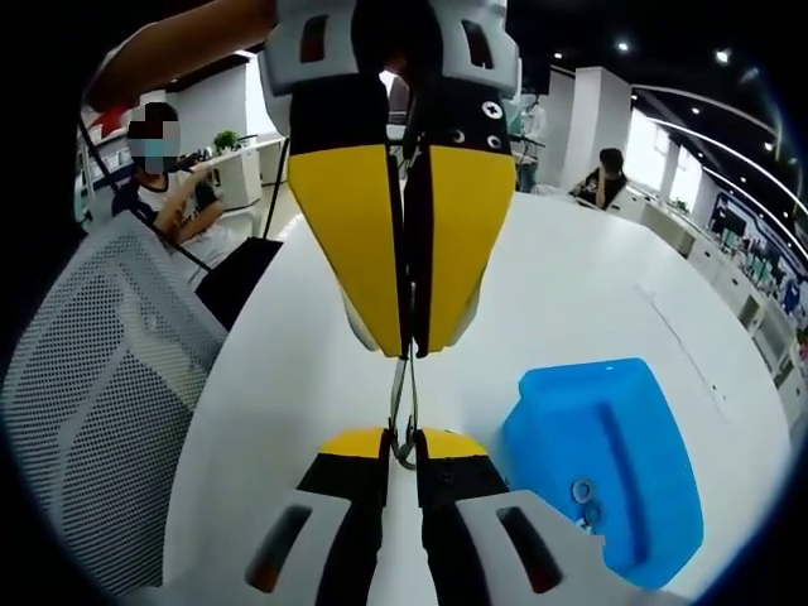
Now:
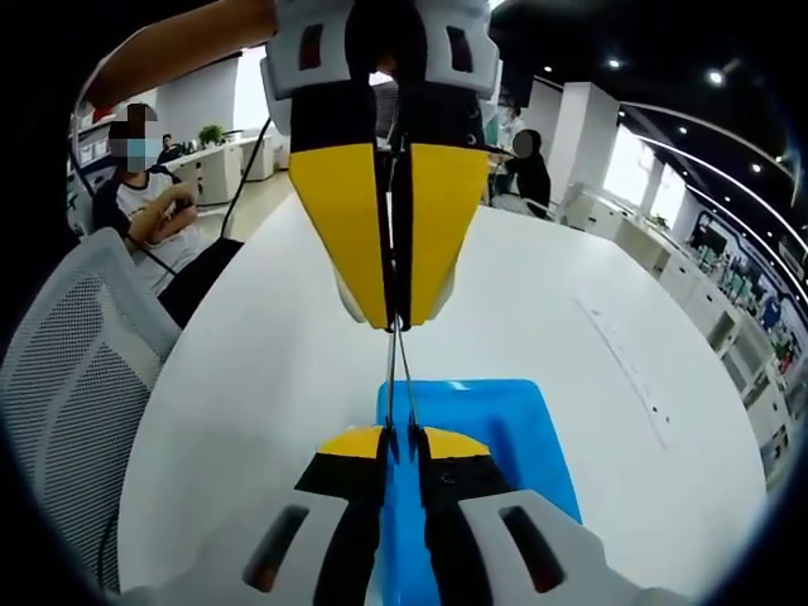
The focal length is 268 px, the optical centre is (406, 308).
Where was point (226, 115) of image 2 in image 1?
[240, 121]
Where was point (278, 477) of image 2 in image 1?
[391, 505]
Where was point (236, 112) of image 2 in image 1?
[248, 119]
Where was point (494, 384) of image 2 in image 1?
[613, 366]
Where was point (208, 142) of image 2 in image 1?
[224, 147]
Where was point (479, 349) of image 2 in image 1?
[569, 334]
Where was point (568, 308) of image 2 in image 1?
[630, 292]
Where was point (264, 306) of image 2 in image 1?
[331, 299]
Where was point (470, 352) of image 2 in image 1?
[563, 339]
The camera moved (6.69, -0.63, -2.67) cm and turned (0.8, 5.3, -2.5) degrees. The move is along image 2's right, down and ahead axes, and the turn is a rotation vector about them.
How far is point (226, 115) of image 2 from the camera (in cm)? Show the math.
In image 1: (240, 121)
Lens distortion: too large to triangulate
Depth: about 287.9 cm
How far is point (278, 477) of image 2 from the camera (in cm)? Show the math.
In image 1: (391, 505)
Lens distortion: too large to triangulate
Depth: about 14.8 cm
